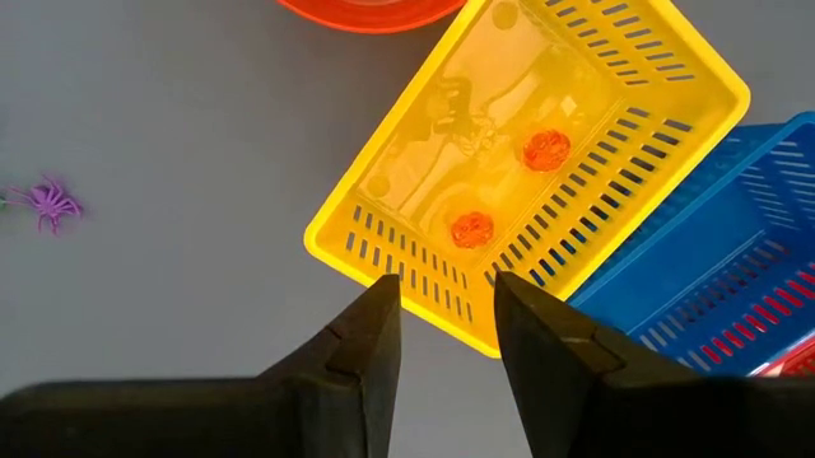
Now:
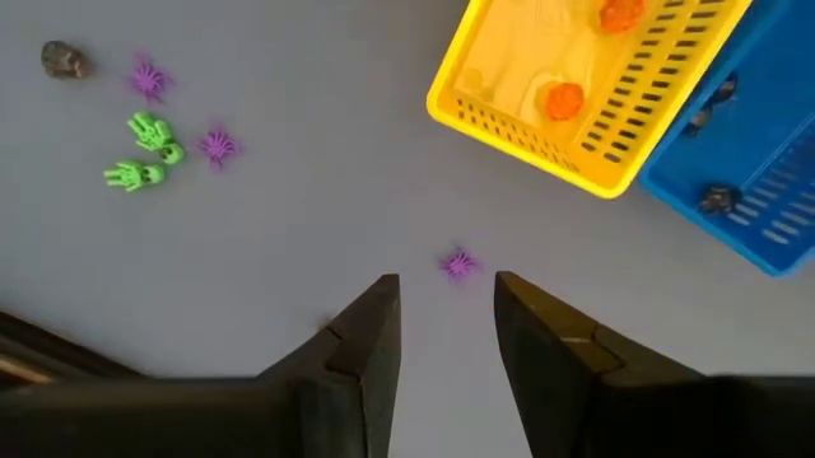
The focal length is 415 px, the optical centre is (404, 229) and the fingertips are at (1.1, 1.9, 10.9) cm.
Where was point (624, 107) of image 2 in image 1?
[534, 248]
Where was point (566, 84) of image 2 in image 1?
[477, 213]
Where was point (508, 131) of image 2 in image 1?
[403, 259]
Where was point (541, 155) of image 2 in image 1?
[431, 300]
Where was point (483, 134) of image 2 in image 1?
[365, 277]
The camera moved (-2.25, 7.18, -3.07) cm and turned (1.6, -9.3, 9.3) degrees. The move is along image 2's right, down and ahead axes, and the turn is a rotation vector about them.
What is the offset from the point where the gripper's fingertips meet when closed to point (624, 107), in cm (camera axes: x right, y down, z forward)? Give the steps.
Same point in image 1: (534, 248)
Lens distortion: small
Without the rotation = (534, 248) rotated by (-1.6, 9.3, -9.3) degrees = (615, 233)
Parallax in y = 233 − 107 = 126 px
Pixels from centre = 233 − 229 = 4 px
Depth = (focal length × move down − pixels from centre × move ahead) / parallax = (415 × 7.18 − 4 × (-3.07)) / 126 = (2979.7 − (-12.28)) / 126 = 2991.98 / 126 = 23.7 cm
Right of the camera ≈ 12.7 cm
Down from the camera ≈ -7.1 cm
From the fingertips = (right, down, depth) − fingertips = (12.7, -7.1, 23.7) − (1.1, 1.9, 10.9) = (11.6, -9.0, 12.8) cm
Between the fingers? no
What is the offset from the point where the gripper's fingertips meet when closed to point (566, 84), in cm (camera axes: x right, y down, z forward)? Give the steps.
Same point in image 1: (477, 213)
Lens distortion: small
Without the rotation = (477, 213) rotated by (-1.6, 9.3, -9.3) degrees = (546, 206)
Parallax in y = 206 − 84 = 122 px
Pixels from centre = 206 − 229 = -23 px
Depth = (focal length × move down − pixels from centre × move ahead) / parallax = (415 × 7.18 − (-23) × (-3.07)) / 122 = (2979.7 − 70.61) / 122 = 2909.09 / 122 = 23.8 cm
Right of the camera = (x − centre x) × depth / focal length = (566 − 404) × 23.8 / 415 = 9.3 cm
Down from the camera = (y − centre y) × depth / focal length = (84 − 229) × 23.8 / 415 = -8.3 cm
From the fingertips = (right, down, depth) − fingertips = (9.3, -8.3, 23.8) − (1.1, 1.9, 10.9) = (8.2, -10.2, 12.9) cm
Between the fingers? no
